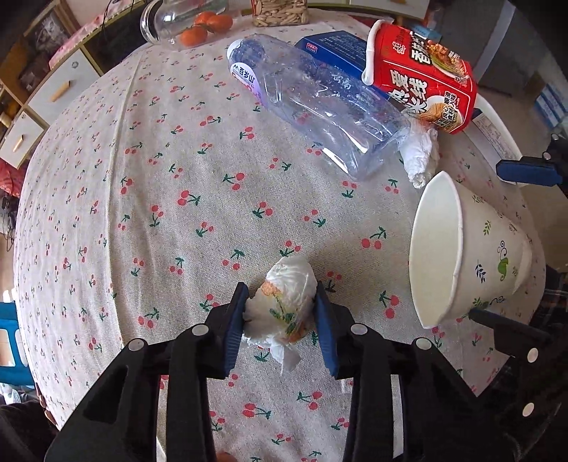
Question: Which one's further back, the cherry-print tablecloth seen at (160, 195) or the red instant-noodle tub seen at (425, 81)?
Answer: The cherry-print tablecloth, I'd say.

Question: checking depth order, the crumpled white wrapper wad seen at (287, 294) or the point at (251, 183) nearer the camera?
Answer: The crumpled white wrapper wad seen at (287, 294) is nearer the lens.

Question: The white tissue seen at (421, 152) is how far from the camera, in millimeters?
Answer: I'd say 115 mm.

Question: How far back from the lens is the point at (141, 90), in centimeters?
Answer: Somewhere near 19.2 cm.

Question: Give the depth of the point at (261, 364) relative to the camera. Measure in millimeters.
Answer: Estimated at 114 mm.

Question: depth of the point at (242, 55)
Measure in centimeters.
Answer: It's about 13.4 cm away.

